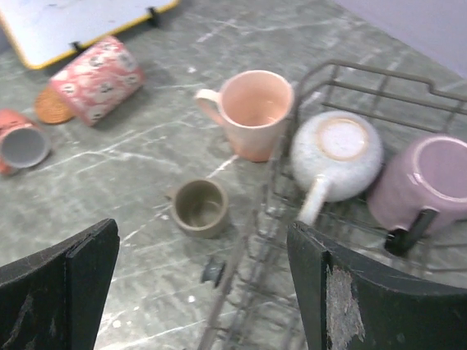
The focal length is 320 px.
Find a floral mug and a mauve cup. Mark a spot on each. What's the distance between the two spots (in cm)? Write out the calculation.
Floral mug: pixel (104, 75), depth ≈ 46.2 cm
Mauve cup: pixel (421, 193), depth ≈ 29.9 cm
Difference across the image ≈ 38.9 cm
Depth difference = 46.2 - 29.9 = 16.3 cm
Straight-line distance = sqrt(difference across the image^2 + depth difference^2) = sqrt(38.9^2 + 16.3^2) = 42.2 cm
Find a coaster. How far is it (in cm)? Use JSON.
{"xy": [53, 111], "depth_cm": 54.2}
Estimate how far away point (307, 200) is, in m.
0.337
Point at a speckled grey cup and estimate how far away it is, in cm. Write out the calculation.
Pixel: (337, 147)
Opposite edges: (296, 181), (375, 129)
Apparent size = sqrt((375 - 296)^2 + (181 - 129)^2) = 95 px
Actual size ≈ 9.6 cm
Distance from the camera = focal length * actual size / apparent size = 320 * 9.6 / 95 = 32.3 cm
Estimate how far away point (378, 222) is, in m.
0.368
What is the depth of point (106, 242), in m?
0.133
